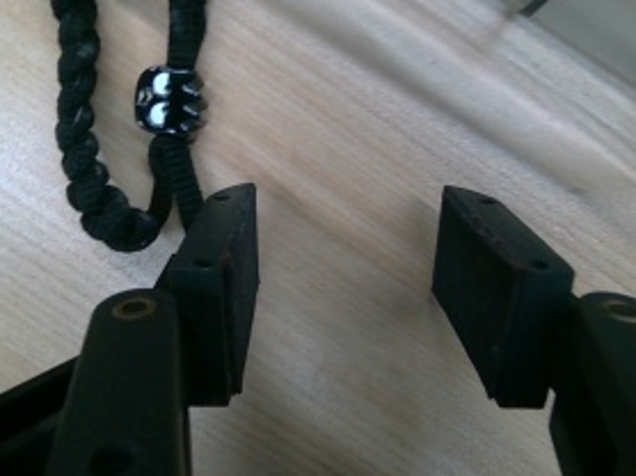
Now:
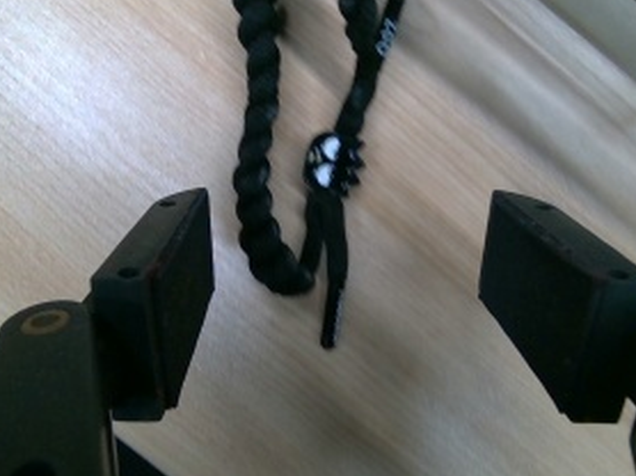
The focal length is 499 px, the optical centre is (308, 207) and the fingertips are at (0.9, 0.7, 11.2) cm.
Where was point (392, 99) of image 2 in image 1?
[227, 34]
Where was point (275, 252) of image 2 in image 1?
[102, 197]
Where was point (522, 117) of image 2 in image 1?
[367, 40]
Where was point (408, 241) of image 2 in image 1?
[265, 187]
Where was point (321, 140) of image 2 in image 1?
[150, 78]
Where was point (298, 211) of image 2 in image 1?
[140, 165]
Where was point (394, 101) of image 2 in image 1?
[230, 36]
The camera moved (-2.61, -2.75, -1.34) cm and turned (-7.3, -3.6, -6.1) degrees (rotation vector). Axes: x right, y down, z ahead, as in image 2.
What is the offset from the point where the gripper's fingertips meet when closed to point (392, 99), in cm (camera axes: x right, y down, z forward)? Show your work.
Match in image 1: (227, 34)
Lens distortion: small
With the camera's turn undone = (227, 34) rotated by (7.3, 3.6, 6.1) degrees = (278, -46)
Parallax in y = -46 - 99 = -145 px
Pixels from centre = -46 - 207 = -253 px
Depth = (focal length * move down - pixels from centre * move ahead) / parallax = (499 * (-2.75) - (-253) * (-1.34)) / (-145) = (-1372.25 - 339.02) / (-145) = -1711.27 / (-145) = 11.8 cm
Right of the camera = (x - centre x) * depth / focal length = (392 - 308) * 11.8 / 499 = 2.0 cm
Down from the camera = (y - centre y) * depth / focal length = (99 - 207) * 11.8 / 499 = -2.6 cm
From the fingertips = (right, down, depth) - fingertips = (2.0, -2.6, 11.8) - (0.9, 0.7, 11.2) = (1.1, -3.3, 0.6) cm
Between the fingers? no
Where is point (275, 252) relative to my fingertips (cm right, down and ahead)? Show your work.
Match in image 1: (102, 197)
Lens distortion: small
With the camera's turn undone = (102, 197) rotated by (7.3, 3.6, 6.1) degrees = (141, 114)
Parallax in y = 114 - 252 = -138 px
Pixels from centre = 114 - 207 = -93 px
Depth = (focal length * move down - pixels from centre * move ahead) / parallax = (499 * (-2.75) - (-93) * (-1.34)) / (-138) = (-1372.25 - 124.62) / (-138) = -1496.87 / (-138) = 10.8 cm
Right of the camera = (x - centre x) * depth / focal length = (275 - 308) * 10.8 / 499 = -0.7 cm
Down from the camera = (y - centre y) * depth / focal length = (252 - 207) * 10.8 / 499 = 1.0 cm
From the fingertips = (right, down, depth) - fingertips = (-0.7, 1.0, 10.8) - (0.9, 0.7, 11.2) = (-1.6, 0.3, -0.4) cm
Between the fingers? yes
